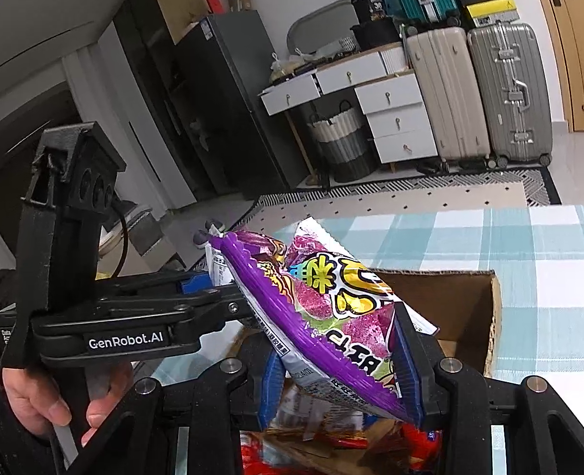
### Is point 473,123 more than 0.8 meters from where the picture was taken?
Yep

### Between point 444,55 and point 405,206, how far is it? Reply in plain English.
The segment joining point 405,206 and point 444,55 has a length of 0.88 meters.

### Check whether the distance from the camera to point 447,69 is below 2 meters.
Yep

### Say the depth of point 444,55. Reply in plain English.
The distance between the lens and point 444,55 is 1.18 meters.

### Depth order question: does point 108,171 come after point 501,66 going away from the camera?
Nope

